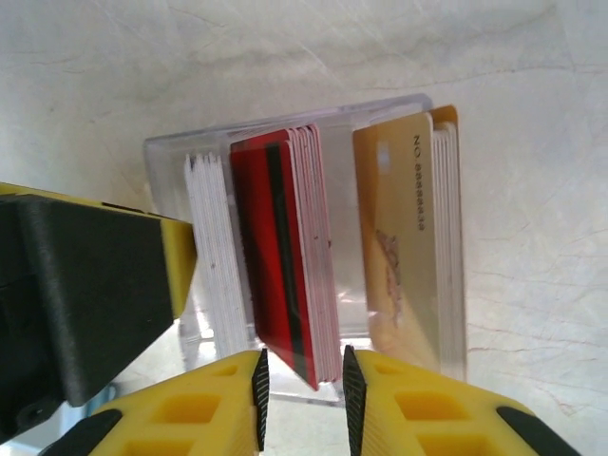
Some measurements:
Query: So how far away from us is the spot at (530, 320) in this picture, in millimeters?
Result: Around 173 mm.
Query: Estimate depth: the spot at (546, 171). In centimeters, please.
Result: 15.9 cm from the camera.
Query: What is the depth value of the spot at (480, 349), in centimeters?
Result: Maybe 17.9 cm.
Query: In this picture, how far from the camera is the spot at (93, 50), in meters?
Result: 0.180 m from the camera.
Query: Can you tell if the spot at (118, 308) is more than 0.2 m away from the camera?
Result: nope
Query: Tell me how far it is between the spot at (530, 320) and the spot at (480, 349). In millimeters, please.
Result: approx 26 mm
